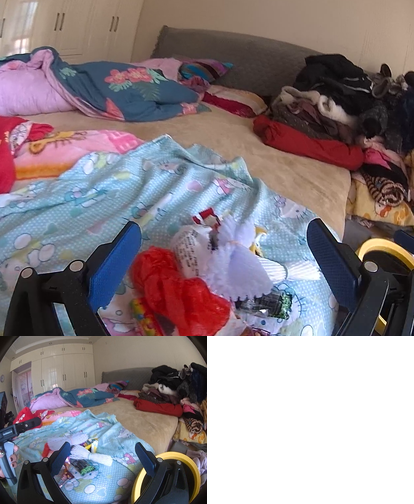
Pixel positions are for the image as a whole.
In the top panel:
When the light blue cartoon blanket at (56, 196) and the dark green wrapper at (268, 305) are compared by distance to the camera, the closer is the dark green wrapper.
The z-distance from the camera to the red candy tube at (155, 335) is 14.5cm.
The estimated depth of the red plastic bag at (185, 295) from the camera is 14.9cm.
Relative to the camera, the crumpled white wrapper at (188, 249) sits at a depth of 22.4cm.
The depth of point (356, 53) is 111.2cm.
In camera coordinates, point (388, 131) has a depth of 63.9cm.
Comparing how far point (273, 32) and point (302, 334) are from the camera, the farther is point (273, 32).
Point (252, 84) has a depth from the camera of 147.9cm.
